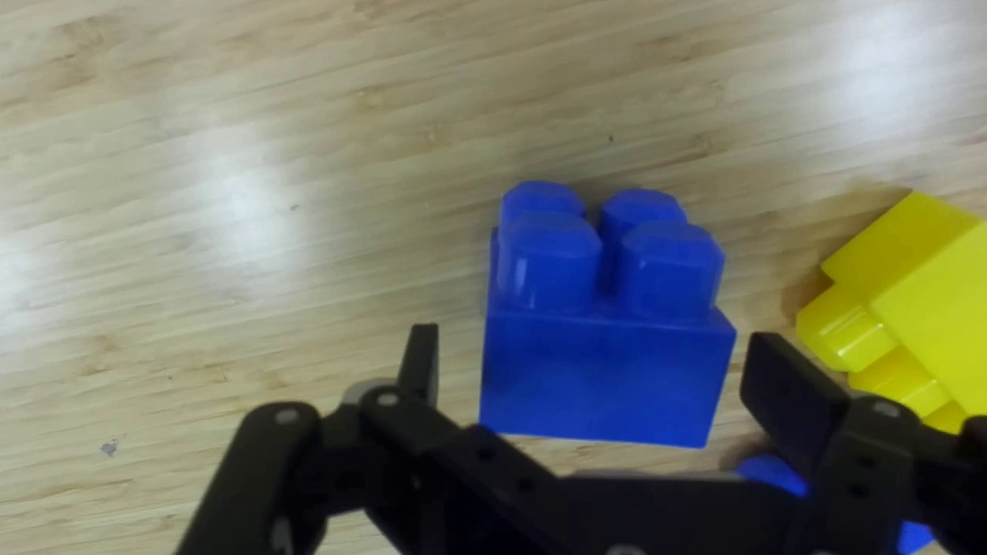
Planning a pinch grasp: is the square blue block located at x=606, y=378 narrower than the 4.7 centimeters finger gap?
no
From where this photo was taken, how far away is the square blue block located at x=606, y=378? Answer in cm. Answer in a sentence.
The square blue block located at x=606, y=378 lies at roughly 14.6 centimeters from the camera.
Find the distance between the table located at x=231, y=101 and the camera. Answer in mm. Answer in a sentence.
The table located at x=231, y=101 has a depth from the camera of 180 millimeters.
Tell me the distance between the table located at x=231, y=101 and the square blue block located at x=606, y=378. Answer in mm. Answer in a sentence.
The table located at x=231, y=101 and the square blue block located at x=606, y=378 sit about 144 millimeters from each other.
